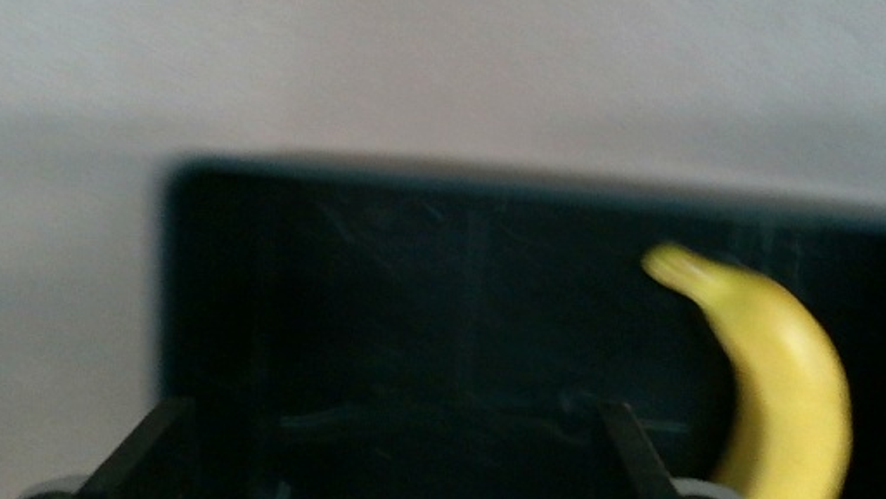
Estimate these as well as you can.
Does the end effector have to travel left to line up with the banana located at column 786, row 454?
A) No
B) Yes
A

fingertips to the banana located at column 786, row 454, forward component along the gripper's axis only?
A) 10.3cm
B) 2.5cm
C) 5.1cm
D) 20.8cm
A

